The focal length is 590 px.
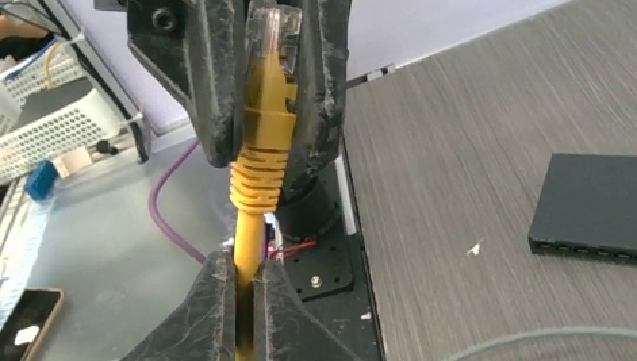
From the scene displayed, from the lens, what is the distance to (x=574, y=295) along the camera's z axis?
0.485m

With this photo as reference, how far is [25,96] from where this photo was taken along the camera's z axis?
1.101m

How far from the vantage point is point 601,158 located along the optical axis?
538 millimetres

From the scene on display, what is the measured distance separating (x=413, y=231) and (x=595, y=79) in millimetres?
255

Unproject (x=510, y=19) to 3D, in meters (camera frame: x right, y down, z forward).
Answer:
(0.241, -0.204, 0.772)

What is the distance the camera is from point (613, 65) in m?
0.646

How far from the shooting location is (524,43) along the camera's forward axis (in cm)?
72.6

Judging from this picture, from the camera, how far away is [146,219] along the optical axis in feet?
2.515

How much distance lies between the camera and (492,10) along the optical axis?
835mm

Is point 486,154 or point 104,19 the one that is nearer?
point 486,154

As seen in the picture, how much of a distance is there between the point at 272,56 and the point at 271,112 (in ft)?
0.036

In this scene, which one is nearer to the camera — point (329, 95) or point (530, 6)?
point (329, 95)

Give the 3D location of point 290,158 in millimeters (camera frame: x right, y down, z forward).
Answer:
(-6, -4, 122)

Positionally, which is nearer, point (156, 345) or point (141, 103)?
point (156, 345)

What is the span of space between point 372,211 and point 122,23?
43.6 centimetres

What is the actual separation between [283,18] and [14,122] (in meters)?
1.160

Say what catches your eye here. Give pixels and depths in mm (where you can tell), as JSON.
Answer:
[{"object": "white basket", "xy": [33, 127], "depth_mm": 891}, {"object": "clear plug", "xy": [271, 29]}, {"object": "yellow cable", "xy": [246, 223]}]

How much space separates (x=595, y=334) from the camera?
0.457 metres
